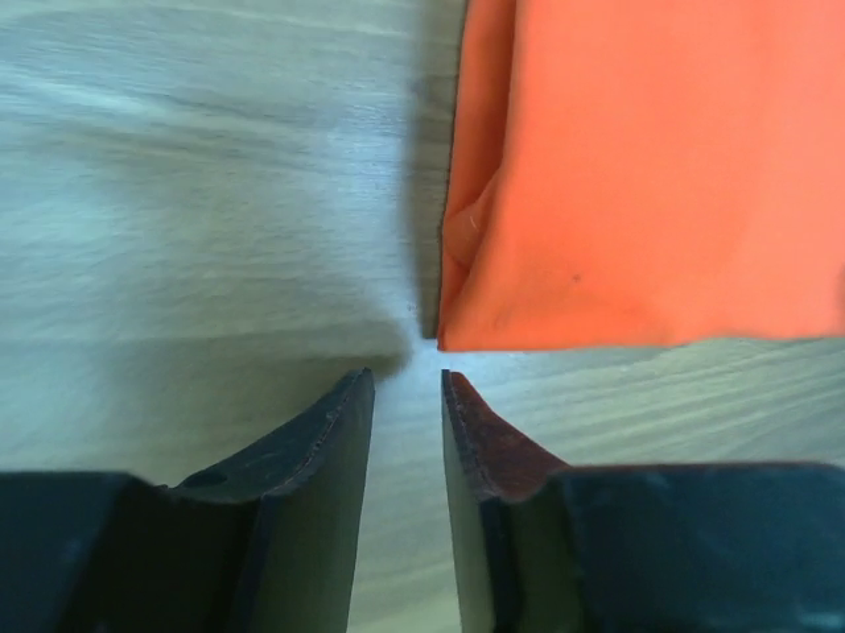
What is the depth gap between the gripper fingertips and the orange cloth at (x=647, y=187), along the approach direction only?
4.8 cm

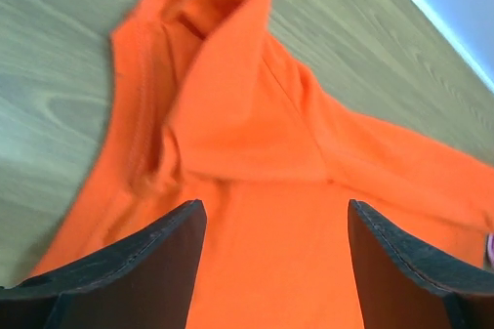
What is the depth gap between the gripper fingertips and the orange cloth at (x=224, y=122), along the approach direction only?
12.2 cm

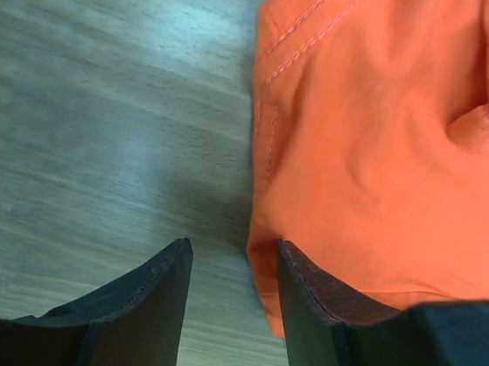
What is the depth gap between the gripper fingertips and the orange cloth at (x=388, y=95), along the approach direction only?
4.2 cm

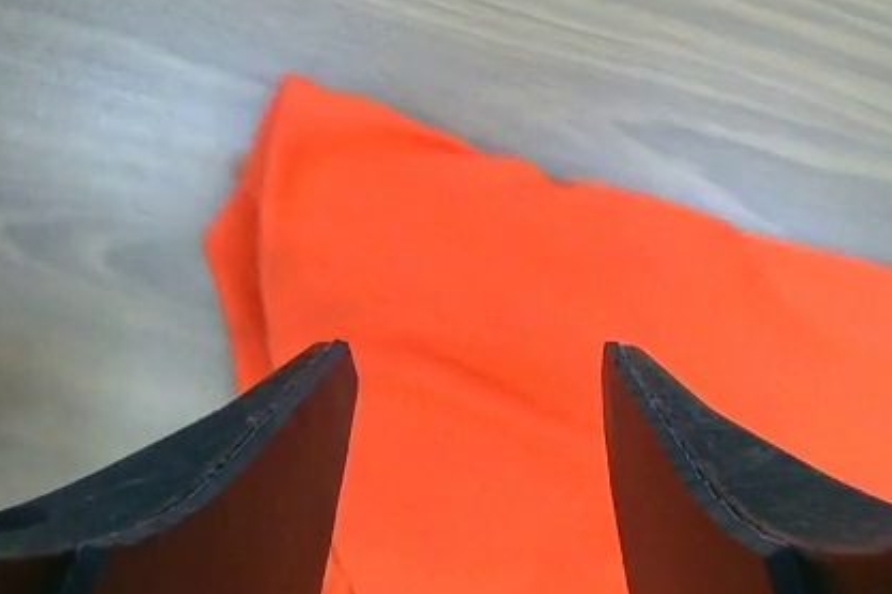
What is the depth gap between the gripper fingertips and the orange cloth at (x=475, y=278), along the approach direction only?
7.8 cm

